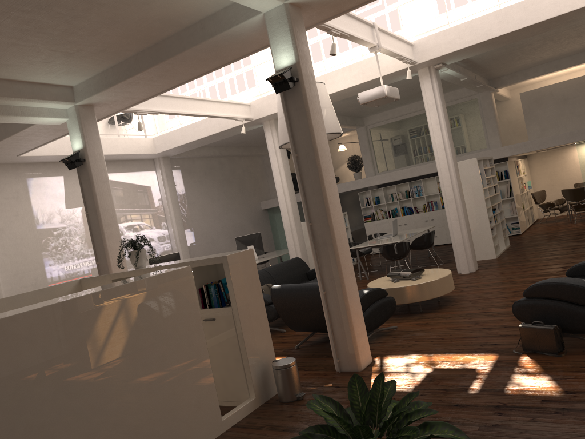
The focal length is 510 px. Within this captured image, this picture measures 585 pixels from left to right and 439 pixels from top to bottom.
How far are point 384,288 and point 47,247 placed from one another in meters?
9.49

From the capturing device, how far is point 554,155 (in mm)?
19988

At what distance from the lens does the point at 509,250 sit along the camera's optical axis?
46.9 ft

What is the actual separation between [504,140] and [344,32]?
14.8 metres

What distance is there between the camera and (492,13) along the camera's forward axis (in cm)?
1048

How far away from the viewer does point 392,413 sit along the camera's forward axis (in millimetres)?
3702

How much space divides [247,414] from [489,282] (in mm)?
6647

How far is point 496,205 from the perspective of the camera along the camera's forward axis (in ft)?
47.6

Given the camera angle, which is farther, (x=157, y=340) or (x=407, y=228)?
(x=407, y=228)

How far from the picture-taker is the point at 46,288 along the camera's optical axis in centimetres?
742

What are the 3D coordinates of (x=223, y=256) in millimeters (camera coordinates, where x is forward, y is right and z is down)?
(6227, -846, 453)

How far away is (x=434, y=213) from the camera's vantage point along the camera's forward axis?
18.4 meters

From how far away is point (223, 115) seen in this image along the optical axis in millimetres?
12979

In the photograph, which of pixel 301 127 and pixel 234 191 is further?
pixel 234 191

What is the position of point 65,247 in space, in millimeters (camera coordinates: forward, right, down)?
(14225, -6360, 778)

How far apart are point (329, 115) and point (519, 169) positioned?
11.3m

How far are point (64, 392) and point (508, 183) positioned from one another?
51.9 ft

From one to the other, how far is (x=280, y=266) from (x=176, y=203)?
264 inches

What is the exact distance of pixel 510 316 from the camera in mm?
7896

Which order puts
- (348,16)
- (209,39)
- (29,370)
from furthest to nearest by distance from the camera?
(348,16) > (209,39) > (29,370)

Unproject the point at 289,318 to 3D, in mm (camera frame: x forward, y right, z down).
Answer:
(8359, -42, 1626)

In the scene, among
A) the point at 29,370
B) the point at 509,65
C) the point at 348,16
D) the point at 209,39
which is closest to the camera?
the point at 29,370
